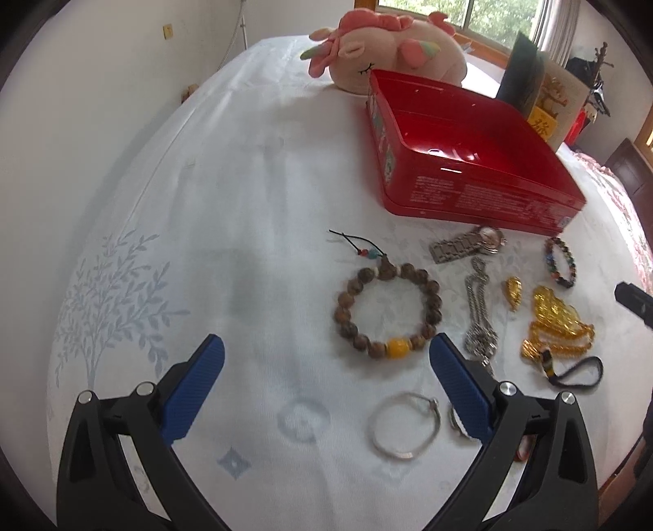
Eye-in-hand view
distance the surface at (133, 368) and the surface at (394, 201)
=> 25.8 centimetres
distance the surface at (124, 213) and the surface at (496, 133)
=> 56.7 centimetres
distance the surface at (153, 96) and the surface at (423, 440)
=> 144.6 centimetres
